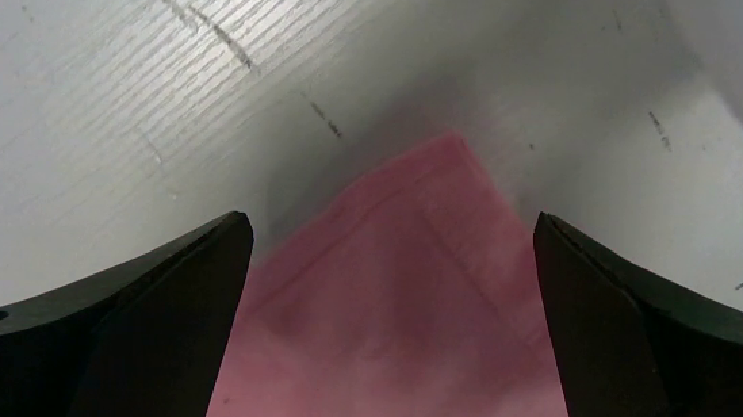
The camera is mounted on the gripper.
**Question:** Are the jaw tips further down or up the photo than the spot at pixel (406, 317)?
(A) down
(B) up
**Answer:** (B)

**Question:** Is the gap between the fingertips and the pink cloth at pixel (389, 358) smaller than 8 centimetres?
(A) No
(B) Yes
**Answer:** (B)

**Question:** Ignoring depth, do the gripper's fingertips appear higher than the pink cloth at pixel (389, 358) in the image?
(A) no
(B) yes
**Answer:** (B)

